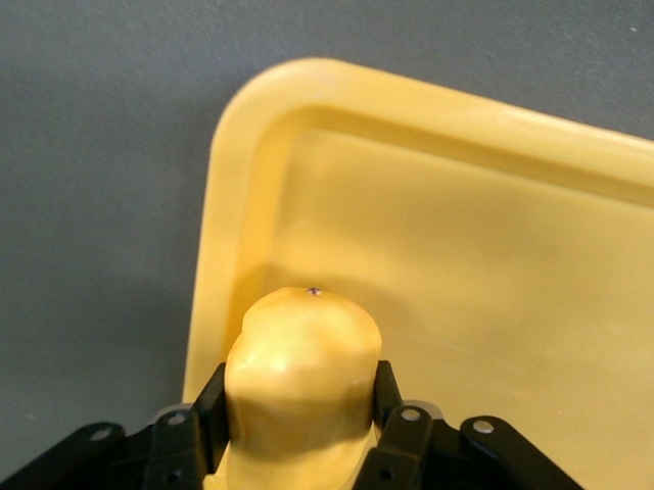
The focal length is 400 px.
camera proximity the yellow-orange tray at 460,255 vs the yellow-tan potato at 301,363 = yellow-tan potato
measured distance the yellow-orange tray at 460,255 to the yellow-tan potato at 301,363 (m) = 0.09
Distance (the spot at 562,50, the spot at 186,384) (m) = 0.21
